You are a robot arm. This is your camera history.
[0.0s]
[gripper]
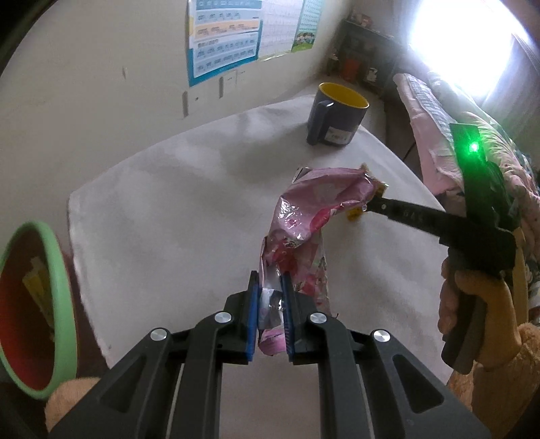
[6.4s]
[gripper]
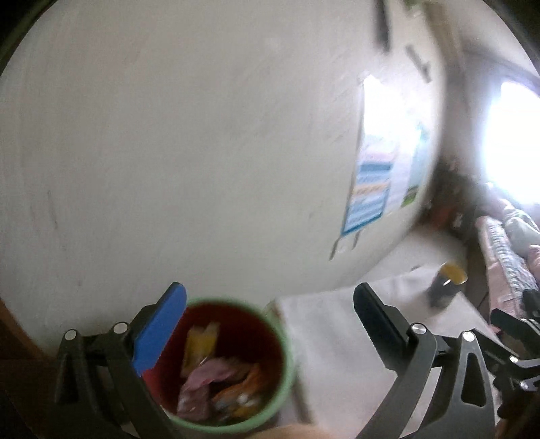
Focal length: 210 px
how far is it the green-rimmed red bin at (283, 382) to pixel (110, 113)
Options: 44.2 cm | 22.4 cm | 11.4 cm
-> 44.2 cm
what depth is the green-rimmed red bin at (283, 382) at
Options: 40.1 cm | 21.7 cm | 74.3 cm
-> 21.7 cm
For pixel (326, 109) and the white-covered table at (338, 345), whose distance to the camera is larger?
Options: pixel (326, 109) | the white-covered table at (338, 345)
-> pixel (326, 109)
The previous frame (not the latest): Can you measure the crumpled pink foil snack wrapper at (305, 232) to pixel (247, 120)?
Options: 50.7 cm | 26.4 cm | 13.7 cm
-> 26.4 cm
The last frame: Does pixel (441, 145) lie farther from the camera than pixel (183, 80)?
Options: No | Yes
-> Yes
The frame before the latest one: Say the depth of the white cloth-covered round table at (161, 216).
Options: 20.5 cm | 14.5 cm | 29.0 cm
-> 20.5 cm
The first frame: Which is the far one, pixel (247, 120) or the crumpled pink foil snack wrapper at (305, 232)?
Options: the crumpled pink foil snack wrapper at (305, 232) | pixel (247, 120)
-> pixel (247, 120)
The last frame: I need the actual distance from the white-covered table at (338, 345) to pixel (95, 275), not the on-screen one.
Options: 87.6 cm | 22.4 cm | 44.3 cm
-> 44.3 cm
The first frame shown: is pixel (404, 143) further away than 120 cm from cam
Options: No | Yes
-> No
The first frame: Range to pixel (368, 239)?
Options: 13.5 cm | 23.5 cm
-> 23.5 cm
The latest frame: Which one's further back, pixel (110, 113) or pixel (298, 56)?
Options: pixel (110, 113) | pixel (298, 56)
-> pixel (298, 56)
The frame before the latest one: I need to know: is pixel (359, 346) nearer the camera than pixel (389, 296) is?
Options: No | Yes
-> Yes
